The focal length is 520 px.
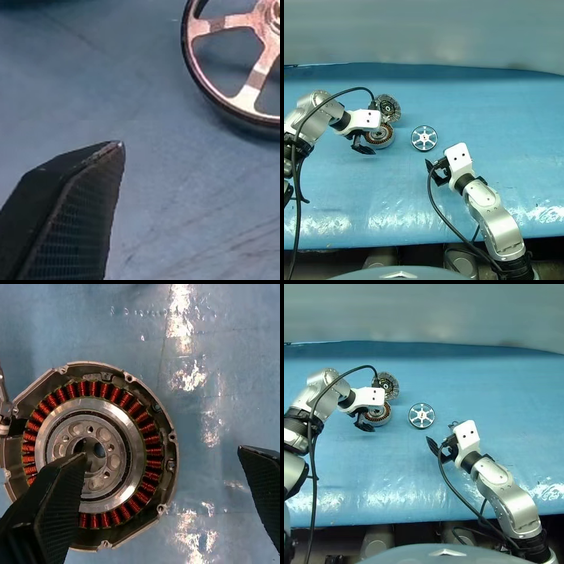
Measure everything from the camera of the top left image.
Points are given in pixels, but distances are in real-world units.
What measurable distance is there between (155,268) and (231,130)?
0.057 meters

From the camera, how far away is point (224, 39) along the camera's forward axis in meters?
0.220

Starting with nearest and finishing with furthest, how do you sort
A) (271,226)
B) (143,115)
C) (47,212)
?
1. (47,212)
2. (271,226)
3. (143,115)

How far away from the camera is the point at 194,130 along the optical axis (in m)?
0.192

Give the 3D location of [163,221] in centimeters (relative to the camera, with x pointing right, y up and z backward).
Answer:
(0.8, -2.7, -17.2)

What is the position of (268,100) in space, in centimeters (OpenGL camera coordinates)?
(5.0, 1.5, -19.5)

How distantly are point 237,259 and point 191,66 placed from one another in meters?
0.071

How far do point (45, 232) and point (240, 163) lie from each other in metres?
0.116

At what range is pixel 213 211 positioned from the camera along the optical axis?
171 mm

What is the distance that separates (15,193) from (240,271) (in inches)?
3.73

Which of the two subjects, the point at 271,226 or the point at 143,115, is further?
the point at 143,115

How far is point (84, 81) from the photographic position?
21.7cm

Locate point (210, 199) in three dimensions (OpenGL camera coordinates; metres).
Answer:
(0.024, -0.020, -0.174)

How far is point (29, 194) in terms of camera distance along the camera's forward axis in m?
0.082

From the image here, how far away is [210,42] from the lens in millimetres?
220

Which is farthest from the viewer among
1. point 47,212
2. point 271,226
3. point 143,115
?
point 143,115

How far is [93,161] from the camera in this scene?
9.3 cm

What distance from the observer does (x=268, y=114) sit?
0.622 feet

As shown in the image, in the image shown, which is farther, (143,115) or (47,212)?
(143,115)

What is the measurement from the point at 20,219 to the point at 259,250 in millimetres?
102

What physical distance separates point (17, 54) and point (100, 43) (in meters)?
0.035

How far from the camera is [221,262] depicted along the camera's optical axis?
0.526 ft
